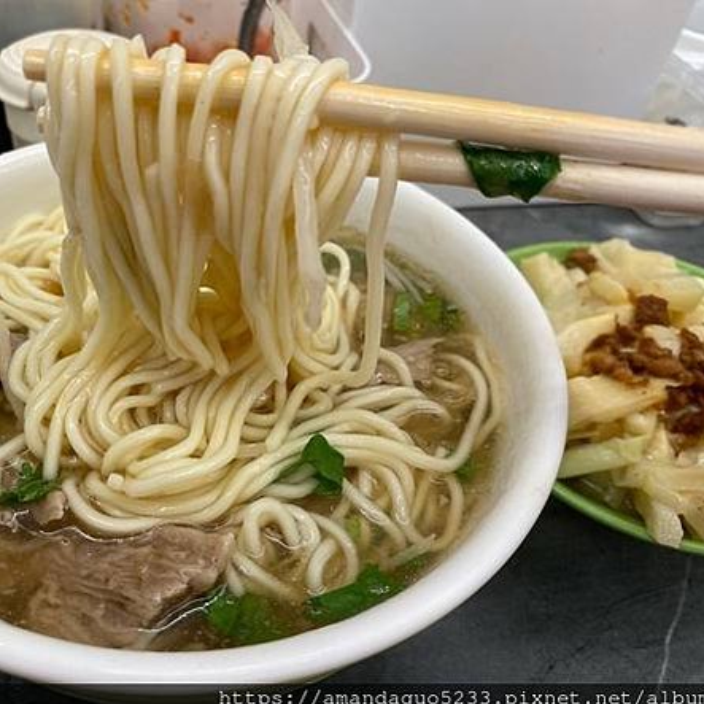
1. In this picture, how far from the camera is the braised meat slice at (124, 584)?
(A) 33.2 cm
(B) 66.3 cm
(A)
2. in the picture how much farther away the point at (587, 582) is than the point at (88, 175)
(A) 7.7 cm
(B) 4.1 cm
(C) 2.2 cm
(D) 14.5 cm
(A)
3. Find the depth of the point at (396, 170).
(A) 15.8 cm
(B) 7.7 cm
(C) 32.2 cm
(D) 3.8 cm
(C)
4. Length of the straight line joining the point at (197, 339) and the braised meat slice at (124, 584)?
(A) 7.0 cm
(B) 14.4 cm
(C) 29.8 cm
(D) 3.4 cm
(A)
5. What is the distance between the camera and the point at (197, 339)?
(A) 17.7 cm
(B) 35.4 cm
(B)
